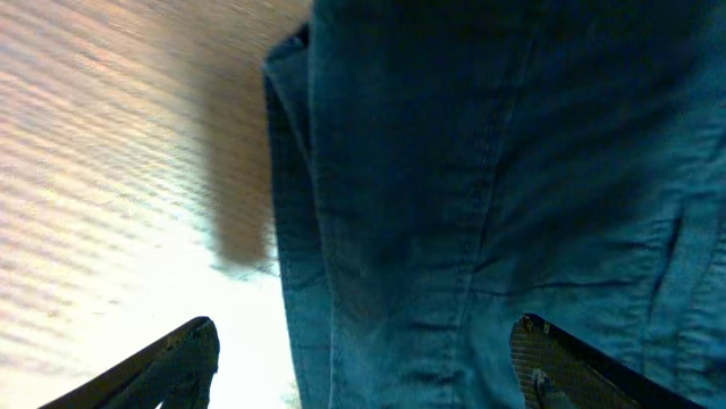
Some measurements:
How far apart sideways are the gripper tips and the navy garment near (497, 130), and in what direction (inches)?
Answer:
Close to 1.6 in to the right.
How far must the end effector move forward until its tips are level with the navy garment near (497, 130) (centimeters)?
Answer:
Around 4.1 cm forward.
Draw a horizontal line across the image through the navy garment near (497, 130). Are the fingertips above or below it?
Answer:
In the image, the fingertips are below the navy garment near (497, 130).
